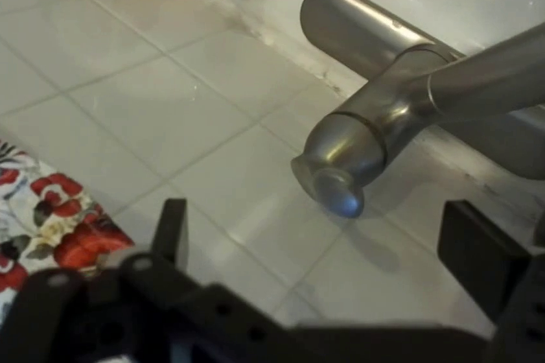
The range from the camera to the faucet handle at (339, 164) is 28.3 cm.
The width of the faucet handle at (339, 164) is 4.5 cm.
